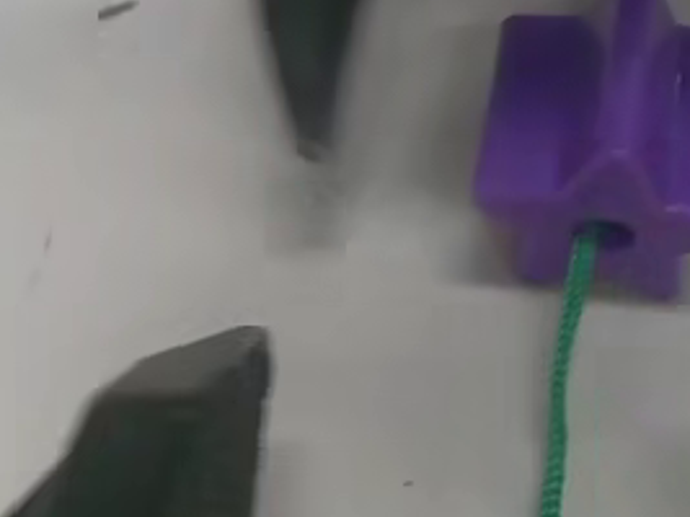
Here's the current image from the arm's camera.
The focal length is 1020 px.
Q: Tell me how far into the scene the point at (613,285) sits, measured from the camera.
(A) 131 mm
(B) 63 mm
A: A
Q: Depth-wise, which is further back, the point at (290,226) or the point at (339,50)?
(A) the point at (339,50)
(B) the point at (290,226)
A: B
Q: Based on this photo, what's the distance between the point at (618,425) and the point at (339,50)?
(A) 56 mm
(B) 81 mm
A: A
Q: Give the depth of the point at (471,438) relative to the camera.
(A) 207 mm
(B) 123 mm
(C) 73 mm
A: B
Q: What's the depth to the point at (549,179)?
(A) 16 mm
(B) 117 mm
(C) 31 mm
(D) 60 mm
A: B
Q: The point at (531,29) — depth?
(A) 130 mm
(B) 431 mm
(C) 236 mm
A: A
